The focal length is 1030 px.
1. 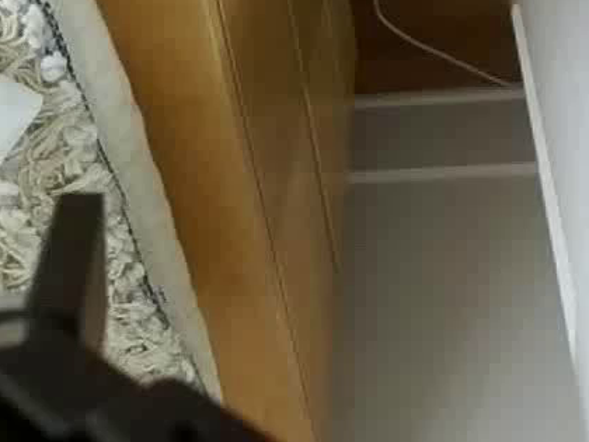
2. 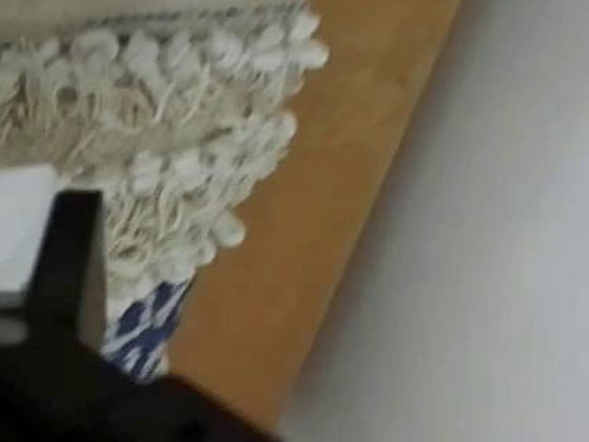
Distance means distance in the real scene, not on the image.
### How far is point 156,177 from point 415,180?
Roughly 39.7 cm in a straight line.

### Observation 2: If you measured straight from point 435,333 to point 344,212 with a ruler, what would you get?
Roughly 15.1 cm.

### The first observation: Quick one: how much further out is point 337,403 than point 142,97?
Something like 43.9 cm.

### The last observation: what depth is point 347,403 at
I'd estimate 85.2 cm.

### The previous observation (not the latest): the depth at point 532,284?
Looks like 114.4 cm.

